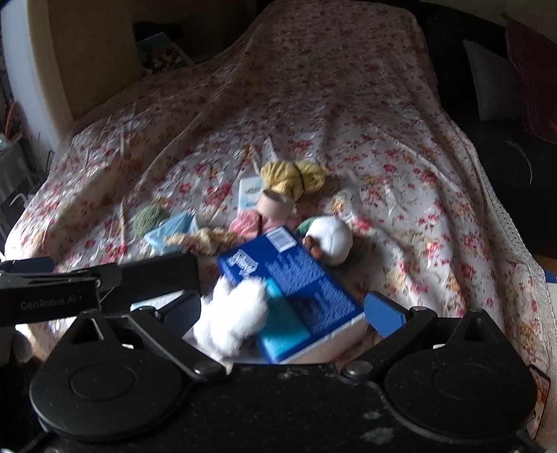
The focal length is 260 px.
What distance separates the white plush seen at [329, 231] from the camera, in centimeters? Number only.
28.1

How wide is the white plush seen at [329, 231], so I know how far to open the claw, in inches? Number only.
1.6

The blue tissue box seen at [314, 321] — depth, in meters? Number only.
0.212

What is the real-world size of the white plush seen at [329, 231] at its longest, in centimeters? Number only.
5.7

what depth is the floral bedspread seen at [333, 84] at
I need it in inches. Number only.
28.4

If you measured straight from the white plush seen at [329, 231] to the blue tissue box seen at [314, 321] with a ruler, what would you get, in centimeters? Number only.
10.5

